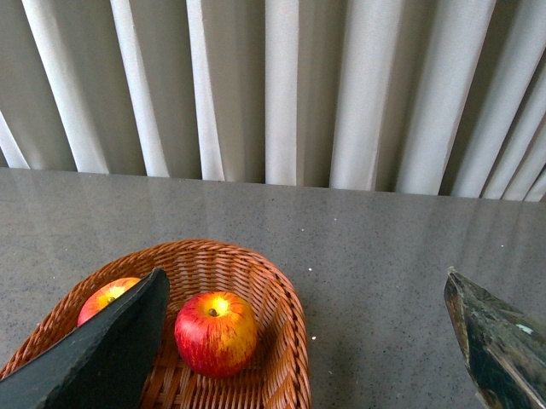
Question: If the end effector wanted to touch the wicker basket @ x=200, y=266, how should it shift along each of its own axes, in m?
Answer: Left: 0.095 meters, down: 0.192 meters and forward: 0.240 meters.

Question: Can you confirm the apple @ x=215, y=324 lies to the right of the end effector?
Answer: No.

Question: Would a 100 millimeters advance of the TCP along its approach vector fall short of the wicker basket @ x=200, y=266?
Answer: Yes.

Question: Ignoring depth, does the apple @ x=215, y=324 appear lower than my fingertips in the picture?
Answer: Yes.

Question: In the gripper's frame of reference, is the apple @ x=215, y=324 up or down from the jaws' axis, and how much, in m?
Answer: Down: 0.158 meters.

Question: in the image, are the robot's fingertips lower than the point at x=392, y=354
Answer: No.

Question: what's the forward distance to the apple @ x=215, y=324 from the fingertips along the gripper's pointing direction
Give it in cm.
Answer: Approximately 12.2 centimeters.

